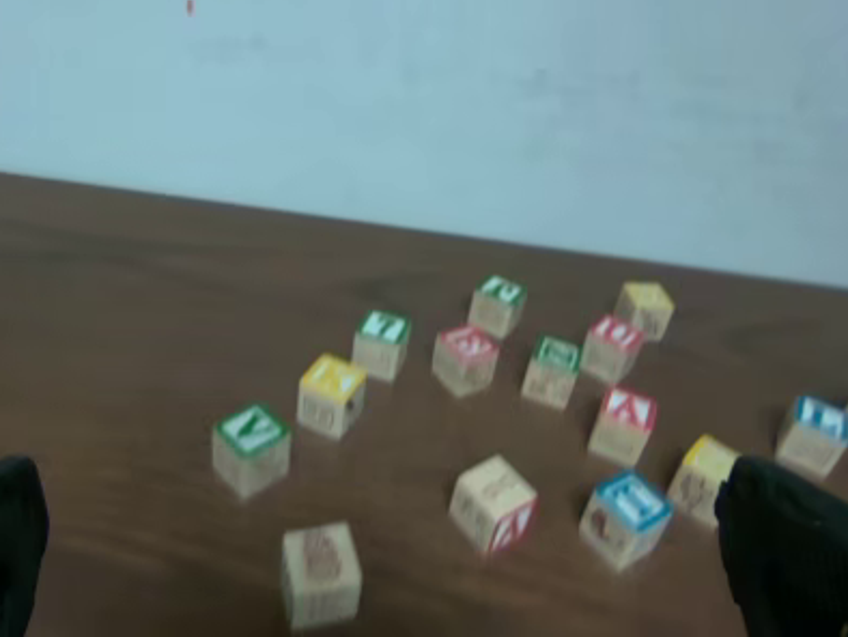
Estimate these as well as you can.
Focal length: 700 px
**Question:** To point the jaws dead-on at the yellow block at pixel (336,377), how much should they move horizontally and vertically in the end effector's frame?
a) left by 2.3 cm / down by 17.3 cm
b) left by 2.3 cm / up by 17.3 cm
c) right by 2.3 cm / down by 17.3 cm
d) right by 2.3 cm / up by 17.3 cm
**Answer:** a)

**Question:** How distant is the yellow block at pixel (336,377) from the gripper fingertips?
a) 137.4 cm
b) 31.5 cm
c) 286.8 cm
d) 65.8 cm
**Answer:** b)

